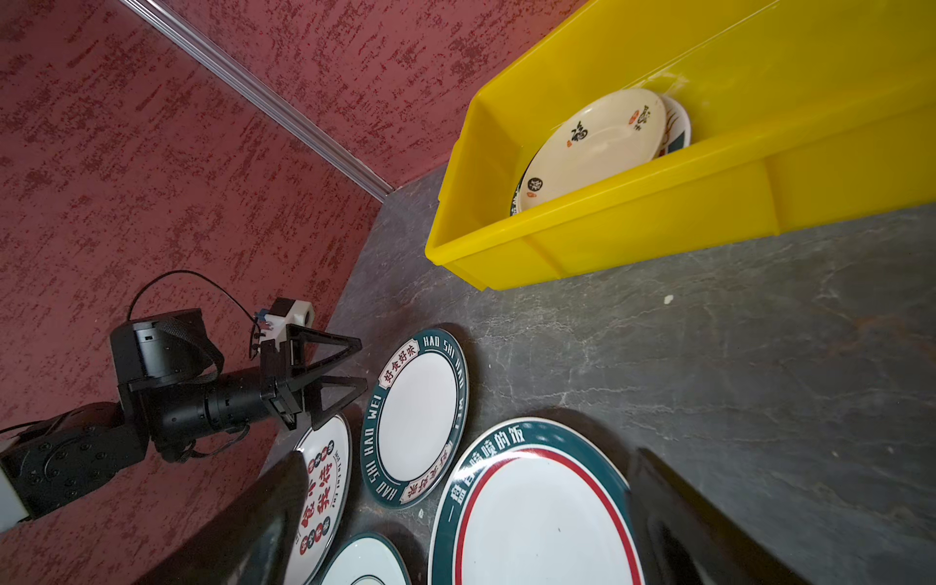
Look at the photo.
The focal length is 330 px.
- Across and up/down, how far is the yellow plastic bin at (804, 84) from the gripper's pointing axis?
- Right by 0.248 m, up by 0.105 m.
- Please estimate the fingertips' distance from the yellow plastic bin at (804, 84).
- Roughly 0.343 m.
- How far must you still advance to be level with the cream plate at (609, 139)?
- Roughly 0.301 m.
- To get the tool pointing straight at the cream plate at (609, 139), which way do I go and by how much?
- Right by 0.148 m, up by 0.064 m.
